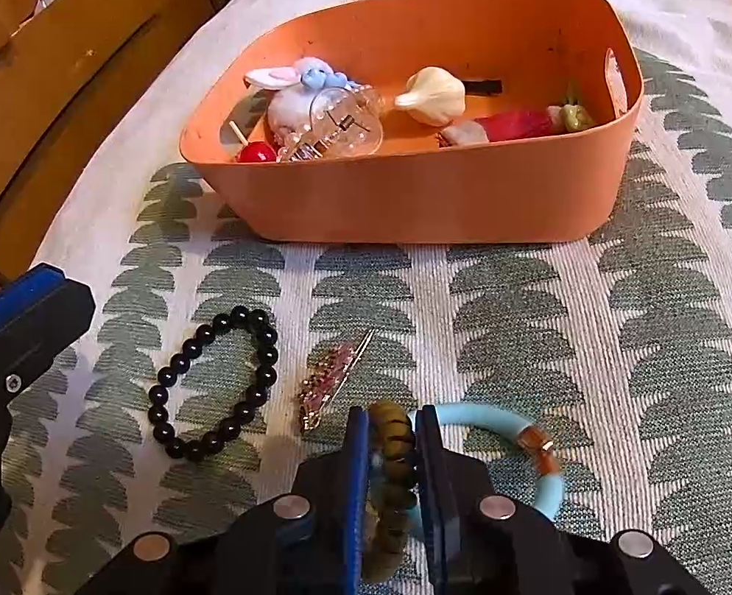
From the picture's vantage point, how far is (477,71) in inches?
9.72

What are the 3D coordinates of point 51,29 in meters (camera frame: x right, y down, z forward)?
(-0.665, -0.561, 0.657)

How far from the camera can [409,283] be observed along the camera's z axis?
0.660 ft

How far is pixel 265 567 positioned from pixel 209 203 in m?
0.232

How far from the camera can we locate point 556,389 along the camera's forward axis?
151 mm

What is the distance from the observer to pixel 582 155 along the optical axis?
0.427ft

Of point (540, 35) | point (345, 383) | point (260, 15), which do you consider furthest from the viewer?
point (260, 15)

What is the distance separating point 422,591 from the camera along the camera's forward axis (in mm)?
129

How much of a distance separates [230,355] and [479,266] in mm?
119

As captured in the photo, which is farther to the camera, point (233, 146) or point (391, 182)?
point (233, 146)

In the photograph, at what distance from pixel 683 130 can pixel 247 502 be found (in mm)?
269

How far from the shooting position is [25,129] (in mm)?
671

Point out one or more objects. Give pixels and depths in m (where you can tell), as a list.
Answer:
- black bead bracelet (217,383)
- orange plastic tub (416,202): 0.167 m
- olive-brown beaded bracelet (392,460)

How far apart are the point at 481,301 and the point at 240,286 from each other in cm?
11.6

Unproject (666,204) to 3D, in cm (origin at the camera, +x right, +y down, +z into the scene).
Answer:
(13.0, -4.1, 16.4)

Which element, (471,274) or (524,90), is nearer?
(471,274)

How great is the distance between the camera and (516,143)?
128mm

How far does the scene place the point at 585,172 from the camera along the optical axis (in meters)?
0.138
